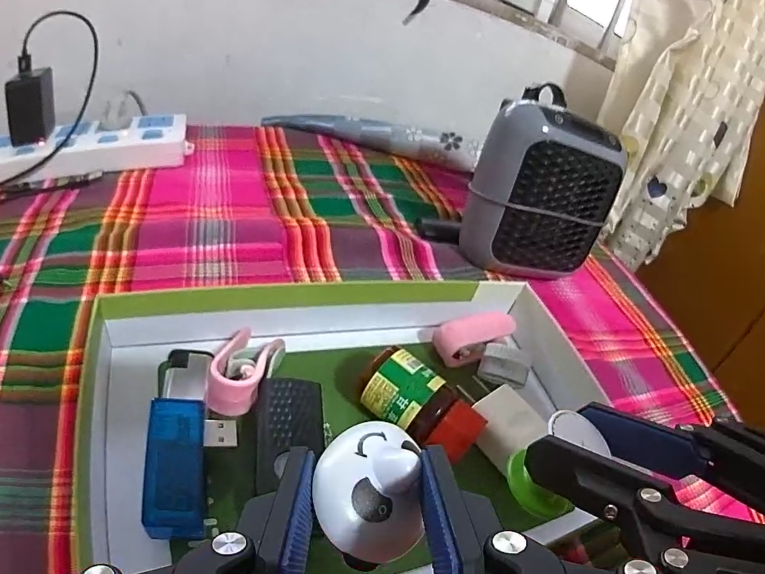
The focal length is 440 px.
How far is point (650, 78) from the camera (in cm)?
44.6
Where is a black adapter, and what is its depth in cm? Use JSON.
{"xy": [31, 107], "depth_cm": 25.2}
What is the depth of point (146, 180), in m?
0.308
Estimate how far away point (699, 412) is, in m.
0.273
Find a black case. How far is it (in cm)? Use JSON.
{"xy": [288, 425], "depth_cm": 16.5}
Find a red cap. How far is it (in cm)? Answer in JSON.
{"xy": [458, 431], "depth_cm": 17.9}
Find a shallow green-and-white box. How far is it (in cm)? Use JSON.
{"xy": [294, 293], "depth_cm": 20.7}
